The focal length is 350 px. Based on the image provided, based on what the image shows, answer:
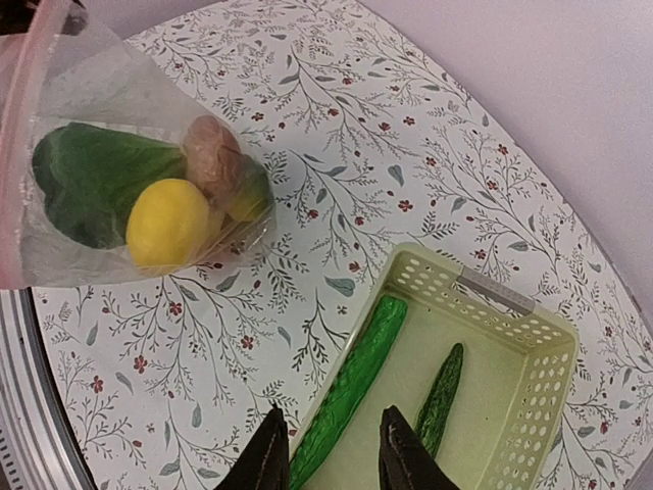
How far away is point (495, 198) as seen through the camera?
418mm

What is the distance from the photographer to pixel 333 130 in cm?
45.0

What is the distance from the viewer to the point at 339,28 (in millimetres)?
559

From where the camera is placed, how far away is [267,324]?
34.4cm

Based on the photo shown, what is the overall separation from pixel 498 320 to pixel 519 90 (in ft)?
1.115

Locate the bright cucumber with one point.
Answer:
(352,392)

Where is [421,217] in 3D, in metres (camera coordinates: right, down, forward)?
(0.110, -0.029, 0.400)

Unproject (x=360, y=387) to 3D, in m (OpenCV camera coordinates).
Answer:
(0.029, 0.132, 0.298)

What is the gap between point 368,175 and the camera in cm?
42.2

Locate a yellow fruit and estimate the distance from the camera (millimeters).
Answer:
[168, 226], 229 millimeters

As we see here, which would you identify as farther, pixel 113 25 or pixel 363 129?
pixel 113 25

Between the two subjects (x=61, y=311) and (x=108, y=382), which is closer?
(x=108, y=382)

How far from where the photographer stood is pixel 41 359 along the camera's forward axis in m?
0.310

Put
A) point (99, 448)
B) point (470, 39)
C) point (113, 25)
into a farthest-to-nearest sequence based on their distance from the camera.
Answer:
point (113, 25) > point (470, 39) > point (99, 448)

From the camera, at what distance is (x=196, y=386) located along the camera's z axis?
12.34 inches

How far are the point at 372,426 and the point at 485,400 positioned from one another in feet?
0.400

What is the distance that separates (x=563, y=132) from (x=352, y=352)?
409 millimetres

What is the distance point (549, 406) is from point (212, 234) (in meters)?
0.337

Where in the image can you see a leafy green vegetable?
[90, 179]

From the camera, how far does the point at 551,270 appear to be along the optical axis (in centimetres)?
38.0
